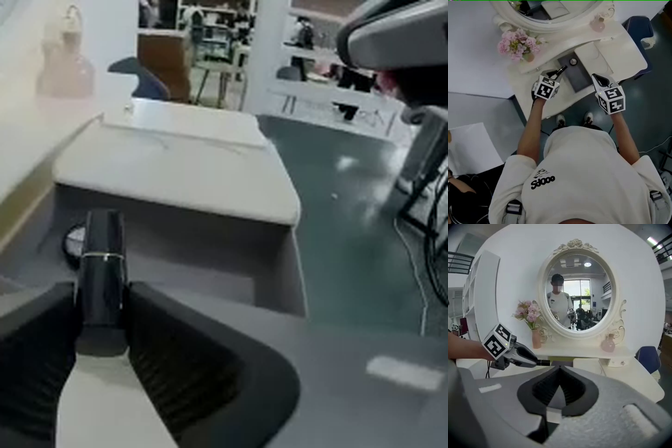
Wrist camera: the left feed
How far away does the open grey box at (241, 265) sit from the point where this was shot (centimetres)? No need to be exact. 31 centimetres
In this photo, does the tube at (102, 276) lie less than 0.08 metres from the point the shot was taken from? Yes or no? no
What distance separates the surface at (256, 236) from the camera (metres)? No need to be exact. 0.30 metres
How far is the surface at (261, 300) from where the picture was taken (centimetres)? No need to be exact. 29 centimetres
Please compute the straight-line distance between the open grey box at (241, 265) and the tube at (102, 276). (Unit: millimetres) 217 millimetres
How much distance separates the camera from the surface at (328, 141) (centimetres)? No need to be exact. 301 centimetres
